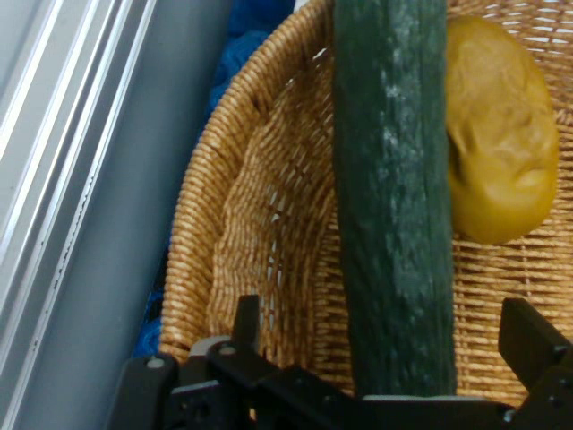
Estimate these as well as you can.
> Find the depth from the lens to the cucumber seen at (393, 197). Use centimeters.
16.8 cm
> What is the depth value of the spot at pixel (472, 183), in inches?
7.5 in
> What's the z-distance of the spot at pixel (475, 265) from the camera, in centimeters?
23.2 cm
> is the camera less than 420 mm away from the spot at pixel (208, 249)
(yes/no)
yes
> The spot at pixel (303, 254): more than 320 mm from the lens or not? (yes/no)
no
